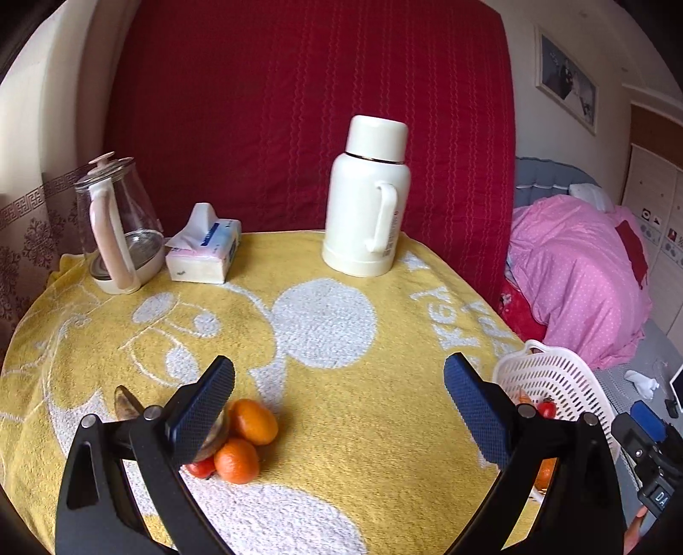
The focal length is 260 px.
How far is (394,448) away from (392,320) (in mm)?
171

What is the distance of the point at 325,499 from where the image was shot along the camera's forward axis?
0.155 meters

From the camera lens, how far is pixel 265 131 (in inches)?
29.03

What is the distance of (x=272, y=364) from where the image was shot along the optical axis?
26.2 centimetres

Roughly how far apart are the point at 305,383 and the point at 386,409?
0.280 ft

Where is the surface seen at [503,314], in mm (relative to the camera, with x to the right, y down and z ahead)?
(824, 161, 1119)

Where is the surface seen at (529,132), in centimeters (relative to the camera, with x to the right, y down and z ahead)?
(117.3, -91.7, 109.6)

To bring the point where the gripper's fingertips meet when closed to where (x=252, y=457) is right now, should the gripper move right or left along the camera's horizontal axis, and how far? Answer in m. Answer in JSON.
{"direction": "left", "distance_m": 0.064}

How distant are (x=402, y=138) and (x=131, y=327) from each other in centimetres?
45.2

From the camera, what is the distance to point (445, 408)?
0.770ft

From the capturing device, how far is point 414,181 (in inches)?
35.02

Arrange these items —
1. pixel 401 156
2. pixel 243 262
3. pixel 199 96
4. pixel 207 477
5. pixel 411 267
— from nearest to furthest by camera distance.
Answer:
pixel 207 477 → pixel 401 156 → pixel 243 262 → pixel 411 267 → pixel 199 96

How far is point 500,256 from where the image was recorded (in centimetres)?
106.0

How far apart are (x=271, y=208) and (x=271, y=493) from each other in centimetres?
81.6

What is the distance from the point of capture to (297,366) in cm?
26.5

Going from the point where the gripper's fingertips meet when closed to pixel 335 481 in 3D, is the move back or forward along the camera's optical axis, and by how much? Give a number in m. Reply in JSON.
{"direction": "forward", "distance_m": 0.040}

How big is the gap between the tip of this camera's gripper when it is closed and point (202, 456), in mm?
131

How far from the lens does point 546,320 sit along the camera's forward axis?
84.8 cm

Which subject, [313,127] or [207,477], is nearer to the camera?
[207,477]

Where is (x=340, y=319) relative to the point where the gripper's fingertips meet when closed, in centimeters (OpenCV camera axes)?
(0.2, 1.2, 19.4)

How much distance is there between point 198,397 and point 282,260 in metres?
0.360

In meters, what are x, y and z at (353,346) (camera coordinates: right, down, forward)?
(0.017, 0.074, 0.297)

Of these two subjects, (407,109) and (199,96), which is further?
(407,109)

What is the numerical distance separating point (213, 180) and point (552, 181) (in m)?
1.905

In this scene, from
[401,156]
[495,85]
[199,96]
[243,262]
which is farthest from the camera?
[495,85]

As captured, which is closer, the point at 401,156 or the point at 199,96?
the point at 401,156

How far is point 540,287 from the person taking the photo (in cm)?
93.7
